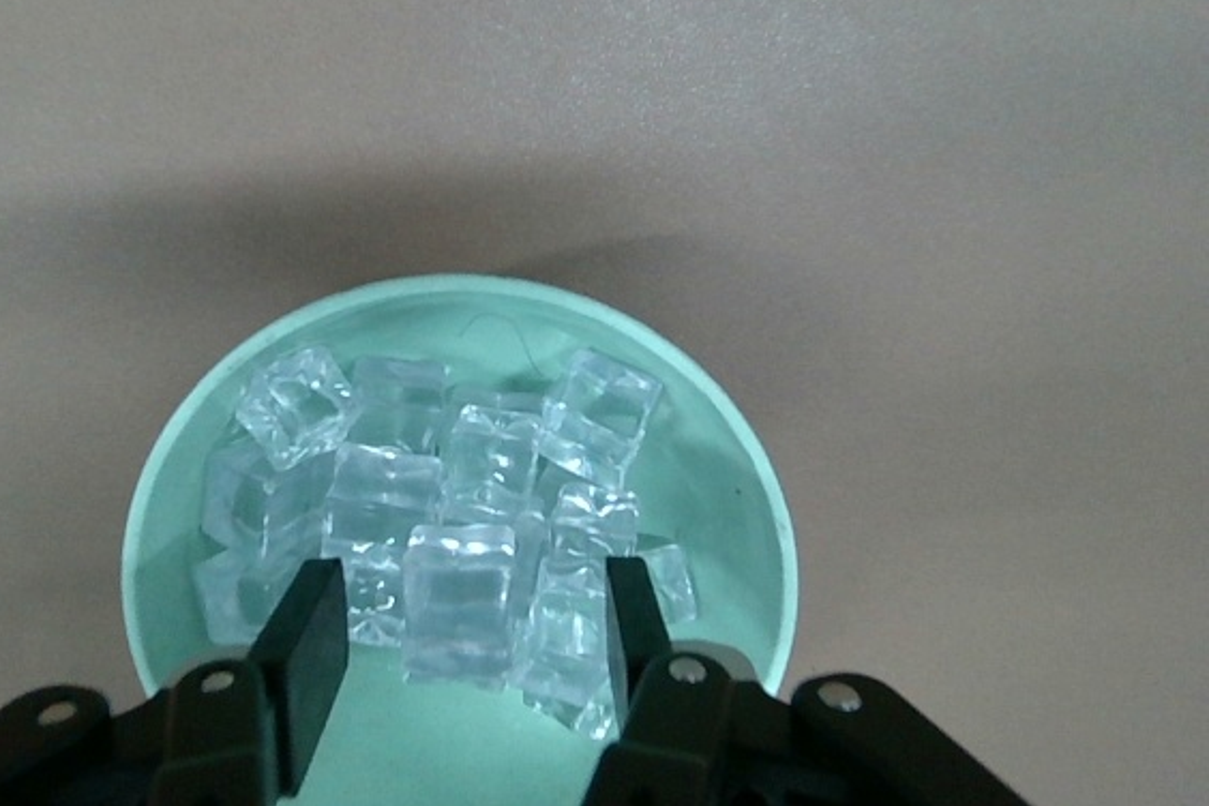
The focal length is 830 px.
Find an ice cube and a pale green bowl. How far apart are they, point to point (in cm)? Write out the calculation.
Ice cube: at (596, 412), depth ≈ 19.4 cm
Pale green bowl: at (440, 744), depth ≈ 20.0 cm
Gap across the image ≈ 9.0 cm
Depth gap = 20.0 − 19.4 = 0.6 cm
Total distance = √(gap across the image² + depth gap²) = √(9.0² + 0.6²) = 9.0 cm
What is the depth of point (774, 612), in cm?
16.7
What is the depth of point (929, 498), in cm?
22.0
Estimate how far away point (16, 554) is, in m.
0.222
